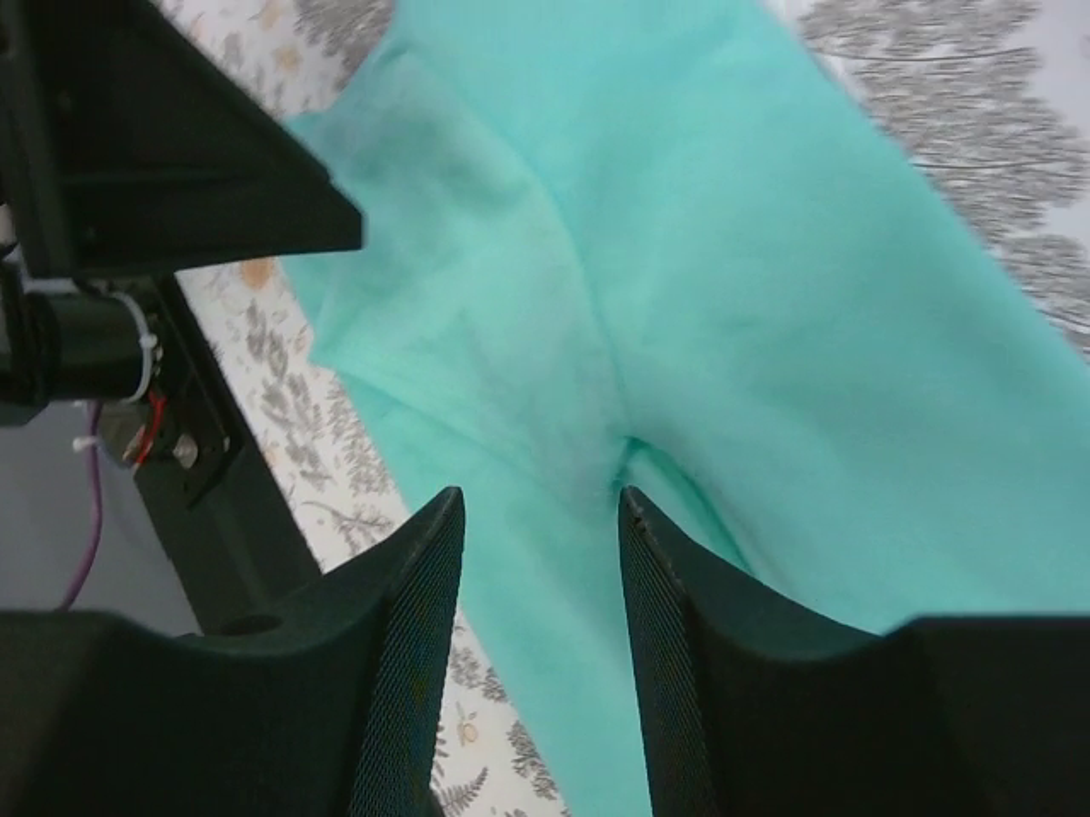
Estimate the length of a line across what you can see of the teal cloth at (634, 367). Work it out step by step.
True span ~ 22.2 cm
Endpoints: (405, 498), (937, 195)
Span in the image = sqrt((937 - 405)**2 + (498 - 195)**2) = 612 px
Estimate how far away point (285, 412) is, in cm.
34.4
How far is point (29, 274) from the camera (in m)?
0.154
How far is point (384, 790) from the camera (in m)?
0.078
